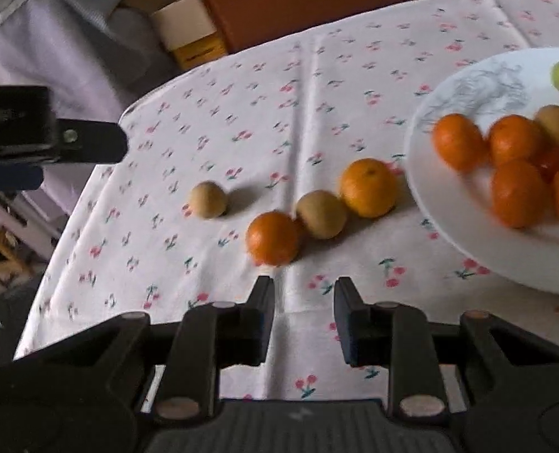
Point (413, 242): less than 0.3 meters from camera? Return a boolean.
True
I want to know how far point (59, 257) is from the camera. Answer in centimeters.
33.4 centimeters.
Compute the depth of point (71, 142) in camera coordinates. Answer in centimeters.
14.4 centimeters.
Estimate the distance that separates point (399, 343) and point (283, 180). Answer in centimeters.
21.4 centimeters.
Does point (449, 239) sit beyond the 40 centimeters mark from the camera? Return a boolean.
False
